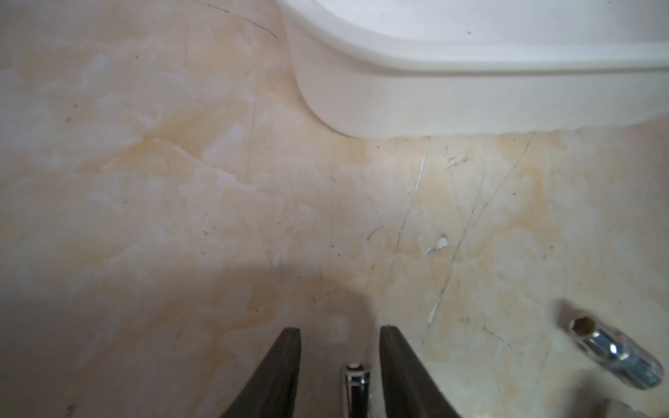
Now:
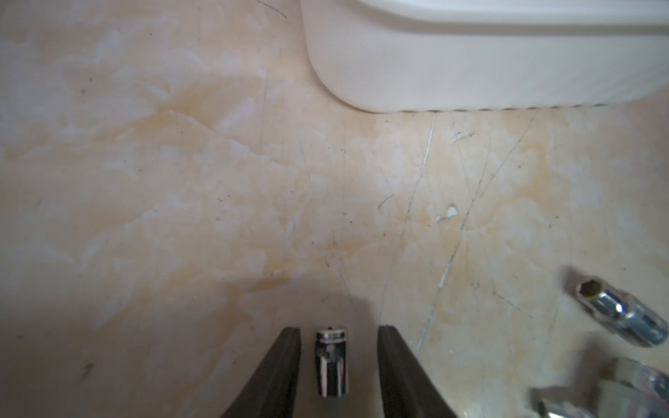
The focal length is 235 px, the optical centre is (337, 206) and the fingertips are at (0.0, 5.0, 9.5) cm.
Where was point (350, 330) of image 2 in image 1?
[337, 370]
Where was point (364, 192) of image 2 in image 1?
[353, 223]
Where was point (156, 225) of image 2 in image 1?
[140, 260]
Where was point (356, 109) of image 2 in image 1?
[346, 135]
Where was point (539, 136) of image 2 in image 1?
[535, 161]
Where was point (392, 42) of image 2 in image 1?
[378, 84]
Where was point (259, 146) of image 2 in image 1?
[246, 176]
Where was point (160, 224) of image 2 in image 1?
[144, 259]
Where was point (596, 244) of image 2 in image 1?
[591, 275]
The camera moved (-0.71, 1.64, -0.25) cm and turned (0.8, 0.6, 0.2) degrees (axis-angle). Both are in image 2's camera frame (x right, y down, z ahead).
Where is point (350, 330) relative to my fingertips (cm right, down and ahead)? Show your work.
Same point in image 1: (337, 370)
Lens distortion: small
Without the rotation = (337, 370) rotated by (-0.8, -0.6, -0.2) degrees = (335, 375)
Parallax in y = 375 - 330 = 45 px
Pixels from centre = 375 - 206 = 169 px
Depth = (focal length * move down - pixels from centre * move ahead) / parallax = (235 * 1.64 - 169 * (-0.25)) / 45 = (385.4 - (-42.25)) / 45 = 427.65 / 45 = 9.5 cm
Right of the camera ≈ 0.5 cm
Down from the camera ≈ 4.7 cm
Offset = (right, down, depth) - fingertips = (0.5, 4.7, 9.5) - (0.0, 5.0, 9.5) = (0.5, -0.3, 0.0) cm
Between the fingers? yes
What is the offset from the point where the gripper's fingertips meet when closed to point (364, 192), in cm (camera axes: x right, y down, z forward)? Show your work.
Same point in image 1: (353, 223)
Lens distortion: small
Without the rotation = (353, 223) rotated by (-0.8, -0.6, -0.2) degrees = (351, 226)
Parallax in y = 226 - 192 = 34 px
Pixels from centre = 226 - 206 = 20 px
Depth = (focal length * move down - pixels from centre * move ahead) / parallax = (235 * 1.64 - 20 * (-0.25)) / 34 = (385.4 - (-5)) / 34 = 390.4 / 34 = 11.5 cm
Right of the camera = (x - centre x) * depth / focal length = (364 - 337) * 11.5 / 235 = 1.3 cm
Down from the camera = (y - centre y) * depth / focal length = (192 - 206) * 11.5 / 235 = -0.7 cm
Offset = (right, down, depth) - fingertips = (1.3, -0.7, 11.5) - (0.0, 5.0, 9.5) = (1.3, -5.7, 2.0) cm
Between the fingers? no
